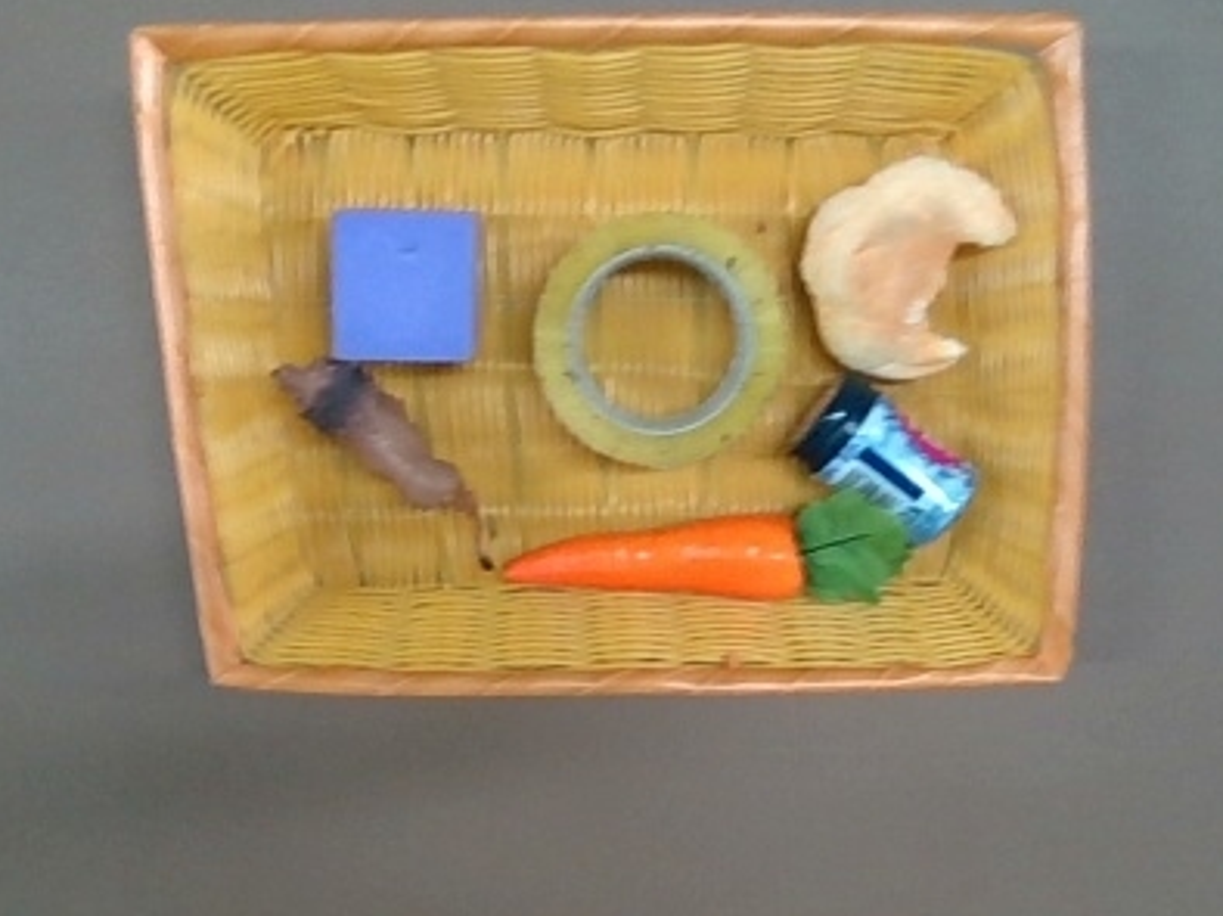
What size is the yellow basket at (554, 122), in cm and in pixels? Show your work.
True size ≈ 38.8 cm
Edge pixels: (166, 364), (1087, 346)
Size in pixels = √((1087 - 166)² + (364 - 346)²) = 921 px
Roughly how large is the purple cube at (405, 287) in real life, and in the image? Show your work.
True size ≈ 6.2 cm
Edge pixels: (405, 212), (405, 361)
Size in pixels = 361 - 212 = 149 px
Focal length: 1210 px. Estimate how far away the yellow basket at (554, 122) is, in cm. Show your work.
Distance from the camera = focal length × true size / size in pixels = 1210 × 38.8 / 921 = 51.0 cm
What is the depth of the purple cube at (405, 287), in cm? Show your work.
Distance from the camera = focal length × true size / size in pixels = 1210 × 6.2 / 149 = 50.3 cm
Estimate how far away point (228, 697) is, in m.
0.605
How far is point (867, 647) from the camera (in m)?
0.544
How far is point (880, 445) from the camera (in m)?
0.533
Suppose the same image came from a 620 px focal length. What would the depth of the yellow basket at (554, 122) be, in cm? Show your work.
Distance from the camera = focal length × true size / size in pixels = 620 × 38.8 / 921 = 26.1 cm
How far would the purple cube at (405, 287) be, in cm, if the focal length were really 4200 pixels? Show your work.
Distance from the camera = focal length × true size / size in pixels = 4200 × 6.2 / 149 = 174.8 cm
